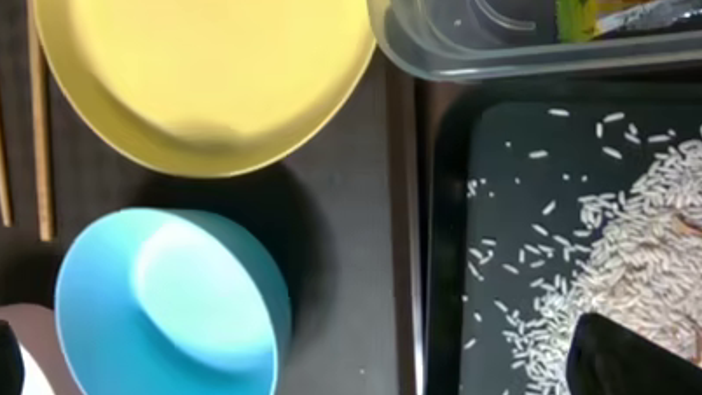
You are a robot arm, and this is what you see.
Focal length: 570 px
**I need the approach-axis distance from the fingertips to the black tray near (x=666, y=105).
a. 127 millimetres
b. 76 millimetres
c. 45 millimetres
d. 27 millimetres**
a

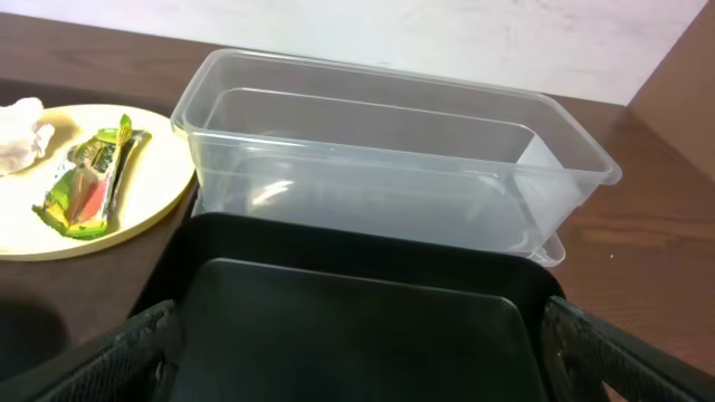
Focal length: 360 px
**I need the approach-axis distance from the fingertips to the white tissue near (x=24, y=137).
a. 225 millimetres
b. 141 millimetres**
a

